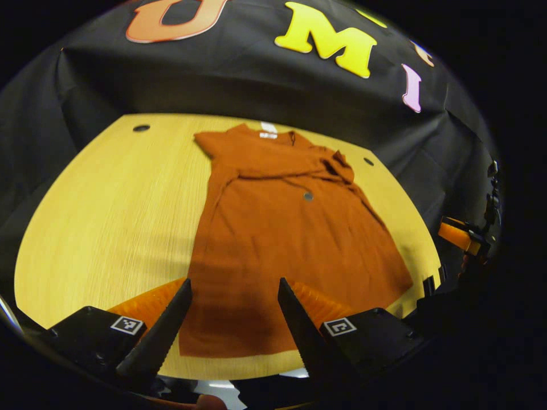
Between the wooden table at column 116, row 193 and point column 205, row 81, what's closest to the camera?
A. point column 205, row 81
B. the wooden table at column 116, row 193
B
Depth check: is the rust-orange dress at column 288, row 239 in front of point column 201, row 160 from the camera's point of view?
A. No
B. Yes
B
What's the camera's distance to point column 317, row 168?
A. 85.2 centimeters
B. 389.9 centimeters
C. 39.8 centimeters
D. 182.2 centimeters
C
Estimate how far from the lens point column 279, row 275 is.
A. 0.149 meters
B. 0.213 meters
B
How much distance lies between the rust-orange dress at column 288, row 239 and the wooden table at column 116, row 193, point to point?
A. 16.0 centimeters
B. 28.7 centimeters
B
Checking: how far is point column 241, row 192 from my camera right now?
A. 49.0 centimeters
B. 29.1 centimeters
B
